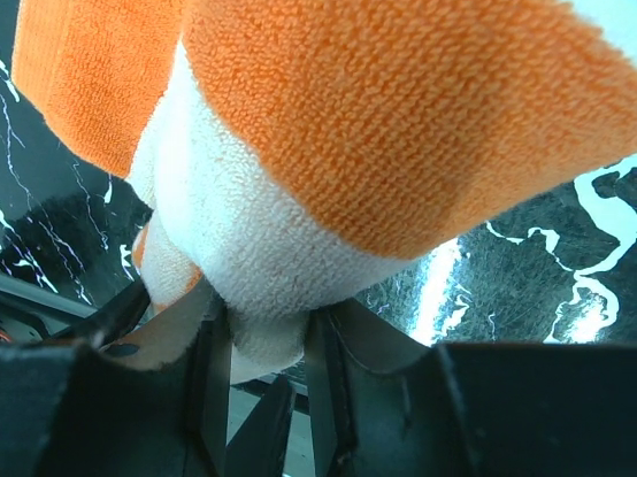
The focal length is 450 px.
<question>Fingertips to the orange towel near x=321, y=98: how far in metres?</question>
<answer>0.076 m.</answer>
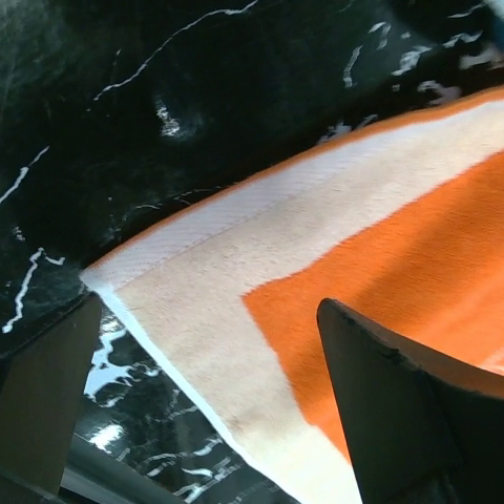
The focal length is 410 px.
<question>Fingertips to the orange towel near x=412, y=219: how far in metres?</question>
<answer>0.108 m.</answer>
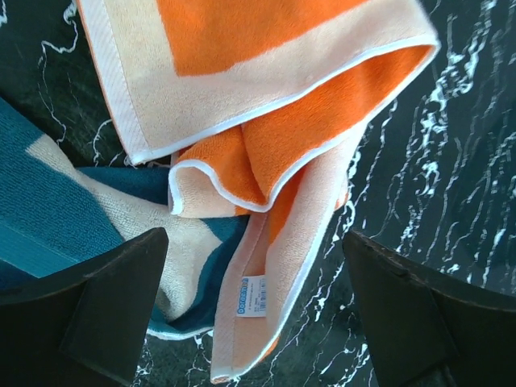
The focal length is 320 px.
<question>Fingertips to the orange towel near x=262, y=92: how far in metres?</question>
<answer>0.109 m.</answer>
